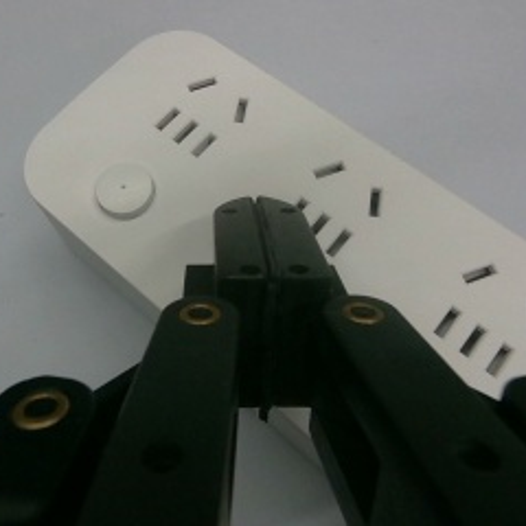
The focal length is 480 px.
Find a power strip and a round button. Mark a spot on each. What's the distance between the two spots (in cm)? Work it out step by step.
Power strip: pixel (187, 134), depth ~ 12.3 cm
Round button: pixel (126, 191), depth ~ 11.5 cm
Difference in the image plane ~ 2.1 cm
Depth difference = 12.3 - 11.5 = 0.8 cm
Distance = sqrt(difference in the image plane**2 + depth difference**2) = sqrt(2.1**2 + 0.8**2) = 2.2 cm
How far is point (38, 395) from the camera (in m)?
0.064
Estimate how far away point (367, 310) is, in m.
0.079
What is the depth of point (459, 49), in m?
0.168
